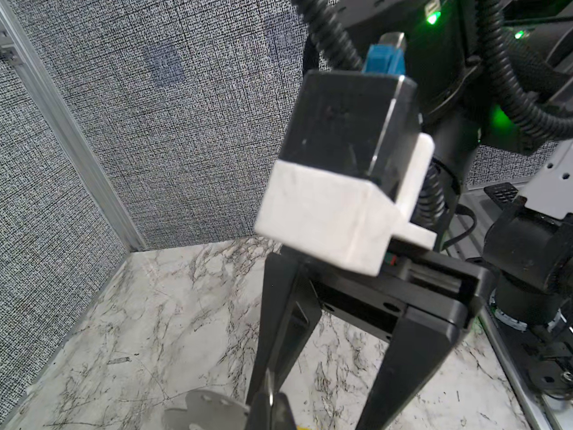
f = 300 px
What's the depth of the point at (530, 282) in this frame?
Around 32.8 centimeters.
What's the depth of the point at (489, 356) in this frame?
Around 37.1 centimeters.
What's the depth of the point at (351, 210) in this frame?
Around 7.3 centimeters.
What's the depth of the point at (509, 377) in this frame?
Around 35.0 centimeters.
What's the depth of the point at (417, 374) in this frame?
Around 11.6 centimeters.
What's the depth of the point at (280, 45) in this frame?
Around 55.0 centimeters.
